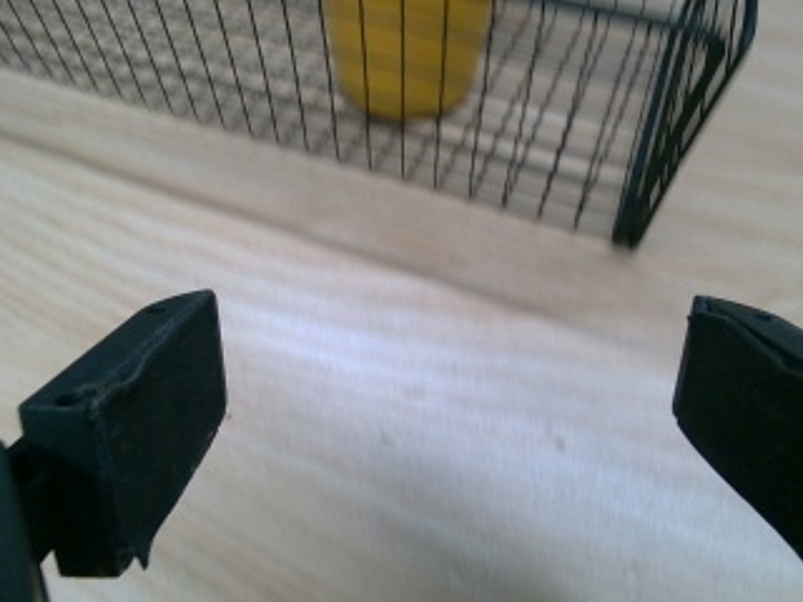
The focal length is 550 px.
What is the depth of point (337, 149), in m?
0.217
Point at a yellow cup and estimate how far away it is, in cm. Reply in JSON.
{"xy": [407, 48], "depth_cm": 19.9}
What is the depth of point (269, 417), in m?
0.154
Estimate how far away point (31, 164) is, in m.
0.215
